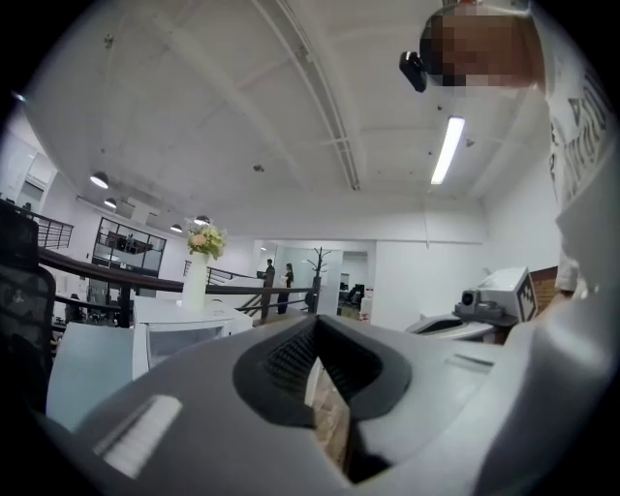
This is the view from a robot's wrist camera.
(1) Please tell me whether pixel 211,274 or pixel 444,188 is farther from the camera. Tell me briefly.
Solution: Checking pixel 211,274 against pixel 444,188, the farther from the camera turns out to be pixel 211,274.
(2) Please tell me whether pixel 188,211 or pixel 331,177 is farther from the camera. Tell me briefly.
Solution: Checking pixel 188,211 against pixel 331,177, the farther from the camera turns out to be pixel 188,211.
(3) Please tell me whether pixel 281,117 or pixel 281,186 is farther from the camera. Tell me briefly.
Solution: Checking pixel 281,117 against pixel 281,186, the farther from the camera turns out to be pixel 281,186.
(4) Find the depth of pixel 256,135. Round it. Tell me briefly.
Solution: Measured from the camera, pixel 256,135 is 2.1 meters away.
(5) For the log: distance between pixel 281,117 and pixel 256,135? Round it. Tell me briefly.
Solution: Straight-line distance, pixel 281,117 to pixel 256,135: 0.6 meters.
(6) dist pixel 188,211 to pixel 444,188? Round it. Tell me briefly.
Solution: The Euclidean distance from pixel 188,211 to pixel 444,188 measures 7.8 meters.
